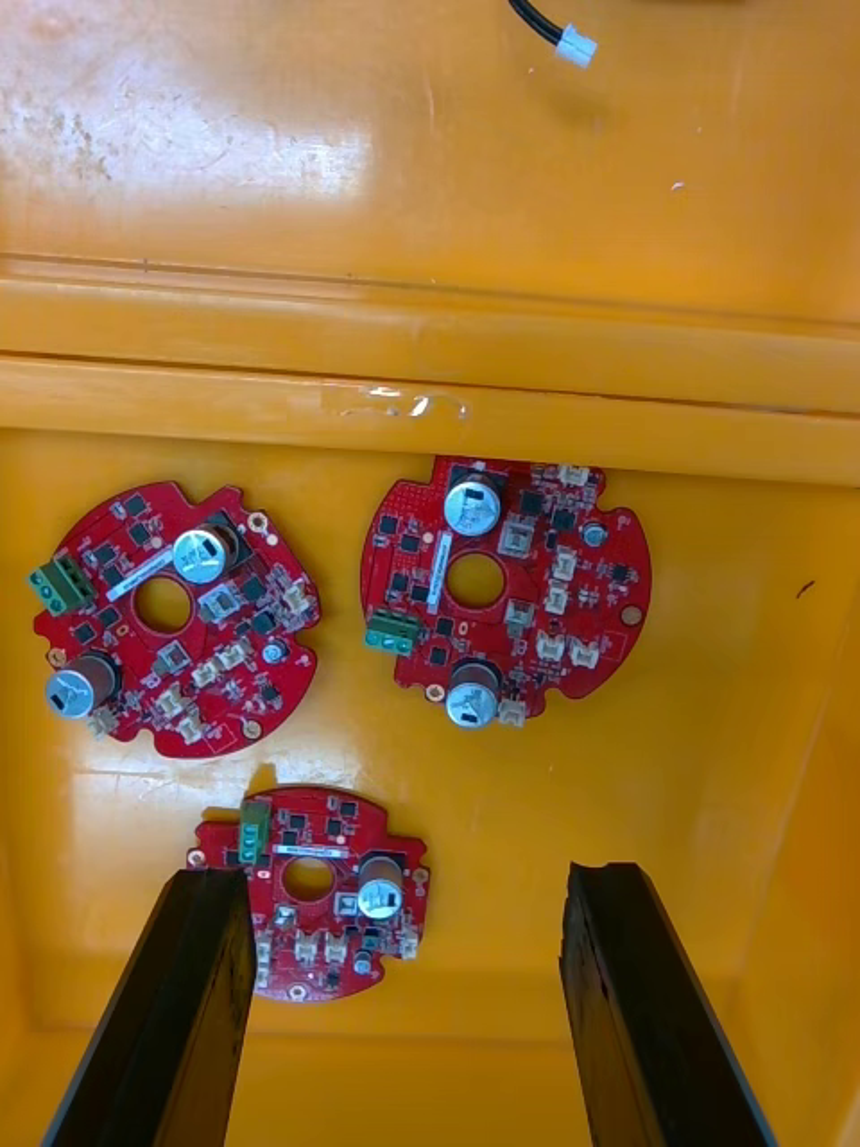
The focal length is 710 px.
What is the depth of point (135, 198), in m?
0.19
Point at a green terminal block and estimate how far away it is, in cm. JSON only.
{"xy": [61, 586], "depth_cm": 21.7}
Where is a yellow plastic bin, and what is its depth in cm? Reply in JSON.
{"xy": [305, 260], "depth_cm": 19.9}
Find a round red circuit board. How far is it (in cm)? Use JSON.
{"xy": [574, 592], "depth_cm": 21.8}
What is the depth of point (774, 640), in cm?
24.1
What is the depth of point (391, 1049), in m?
0.30
